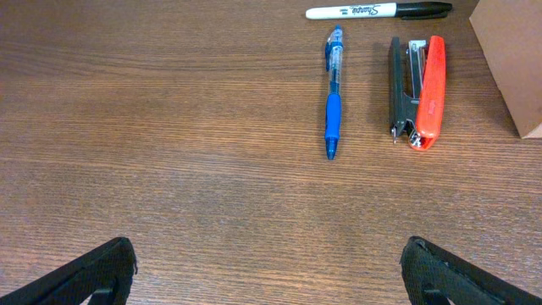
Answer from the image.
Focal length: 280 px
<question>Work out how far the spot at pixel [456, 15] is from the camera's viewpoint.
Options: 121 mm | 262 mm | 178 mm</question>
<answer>262 mm</answer>
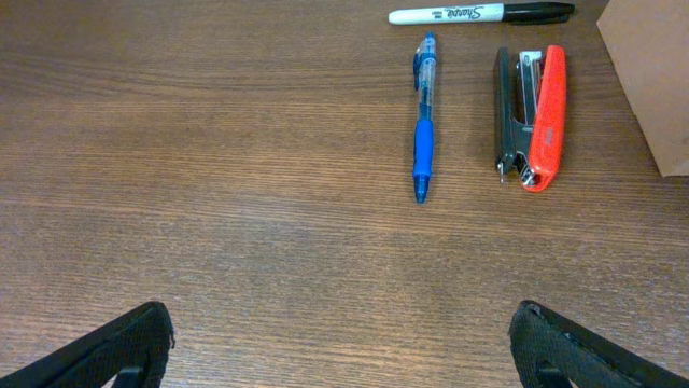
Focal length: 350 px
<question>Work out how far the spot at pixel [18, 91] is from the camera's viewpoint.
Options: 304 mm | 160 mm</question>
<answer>304 mm</answer>
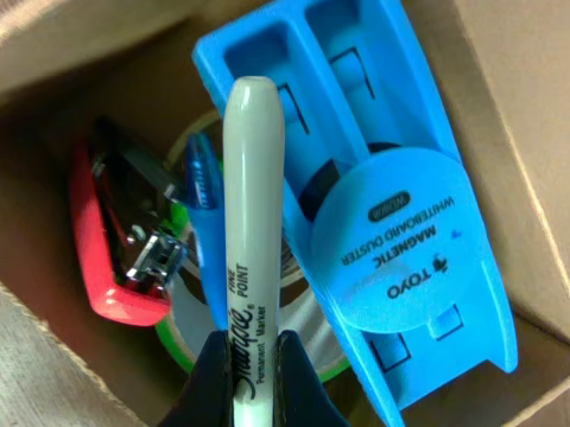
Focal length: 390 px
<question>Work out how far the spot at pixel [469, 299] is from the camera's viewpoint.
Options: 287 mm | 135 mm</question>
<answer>135 mm</answer>
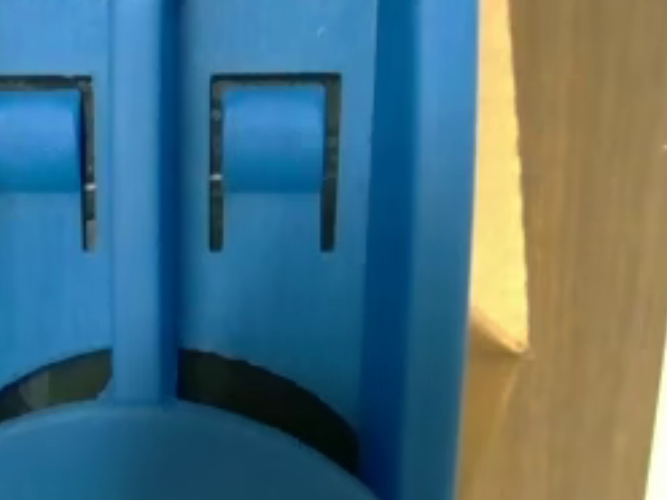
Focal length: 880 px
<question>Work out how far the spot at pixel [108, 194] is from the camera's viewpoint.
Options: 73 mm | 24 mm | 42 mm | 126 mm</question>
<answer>73 mm</answer>
